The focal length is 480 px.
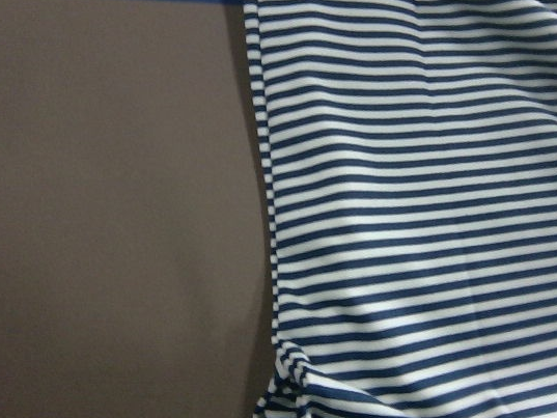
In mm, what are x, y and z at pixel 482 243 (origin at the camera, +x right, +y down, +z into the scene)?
(91, 15, 216)

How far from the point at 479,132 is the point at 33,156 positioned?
0.196 m

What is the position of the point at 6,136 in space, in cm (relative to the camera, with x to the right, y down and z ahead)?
(-10.4, -2.8, 18.3)

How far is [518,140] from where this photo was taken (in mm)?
231

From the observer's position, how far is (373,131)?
0.706 ft

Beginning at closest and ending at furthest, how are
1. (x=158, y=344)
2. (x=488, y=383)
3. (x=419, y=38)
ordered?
1. (x=158, y=344)
2. (x=488, y=383)
3. (x=419, y=38)

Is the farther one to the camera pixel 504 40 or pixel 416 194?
pixel 504 40

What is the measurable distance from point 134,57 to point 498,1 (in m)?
0.172

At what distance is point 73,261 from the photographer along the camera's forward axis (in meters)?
0.179

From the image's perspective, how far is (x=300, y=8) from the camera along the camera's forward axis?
0.212 metres

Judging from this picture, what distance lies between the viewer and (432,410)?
19.0 cm

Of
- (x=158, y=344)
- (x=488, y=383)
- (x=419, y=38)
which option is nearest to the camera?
(x=158, y=344)

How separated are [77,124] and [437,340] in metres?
0.170

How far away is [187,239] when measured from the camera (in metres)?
0.190

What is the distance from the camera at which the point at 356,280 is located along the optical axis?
195 mm

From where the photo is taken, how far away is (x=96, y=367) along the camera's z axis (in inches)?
6.81

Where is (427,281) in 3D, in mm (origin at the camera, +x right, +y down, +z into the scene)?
(63, 31, 206)

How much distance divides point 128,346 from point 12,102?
105mm

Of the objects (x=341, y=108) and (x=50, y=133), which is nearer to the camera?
(x=50, y=133)

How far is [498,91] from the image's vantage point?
23.4cm

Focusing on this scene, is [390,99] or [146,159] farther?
[390,99]

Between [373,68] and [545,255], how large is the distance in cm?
11.5

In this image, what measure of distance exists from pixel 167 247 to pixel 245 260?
31mm
